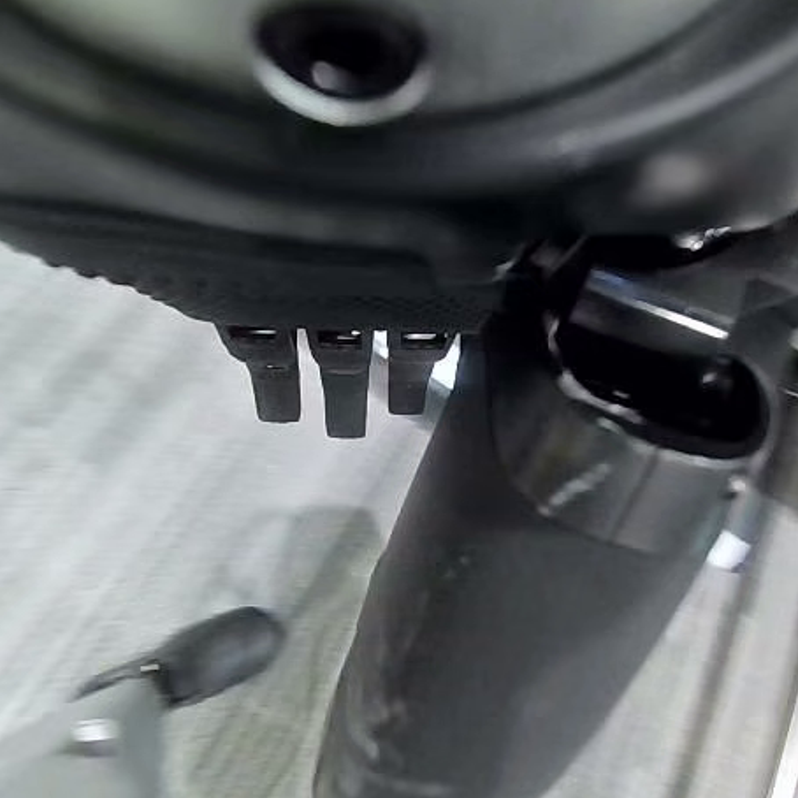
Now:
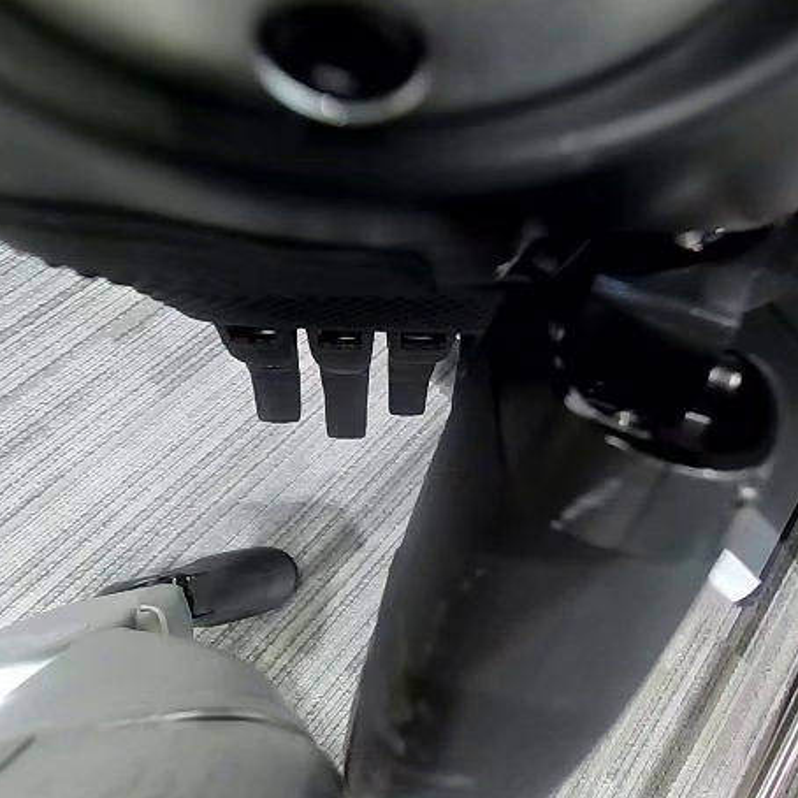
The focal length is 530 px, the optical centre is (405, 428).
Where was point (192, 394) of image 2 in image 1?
[137, 465]
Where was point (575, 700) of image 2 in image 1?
on the gripper
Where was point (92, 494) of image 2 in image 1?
[50, 592]
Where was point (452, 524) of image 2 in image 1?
on the gripper
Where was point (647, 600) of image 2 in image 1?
on the gripper
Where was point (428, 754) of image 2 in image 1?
on the gripper
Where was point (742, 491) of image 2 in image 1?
on the gripper
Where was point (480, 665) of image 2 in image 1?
on the gripper
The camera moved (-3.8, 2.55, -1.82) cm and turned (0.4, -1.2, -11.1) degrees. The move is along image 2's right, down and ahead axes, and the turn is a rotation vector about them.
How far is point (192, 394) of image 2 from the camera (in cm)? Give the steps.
Same point in image 1: (137, 465)
Lens distortion: small
With the camera's turn undone = (137, 465) rotated by (-0.4, 1.2, 11.1) degrees = (148, 418)
Disparity in x = 148 - 192 = -44 px
Pixels from centre = 148 - 405 = -257 px
Depth = (focal length * move right - pixels from centre * move ahead) / disparity = (530 * (-3.8) - (-257) * (-1.82)) / (-44) = (-2014 - 467.74) / (-44) = -2481.74 / (-44) = 56.4 cm
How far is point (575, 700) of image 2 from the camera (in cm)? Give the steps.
Same point in image 1: it moves with the camera, so can't triangulate
Depth ≈ 7.2 cm
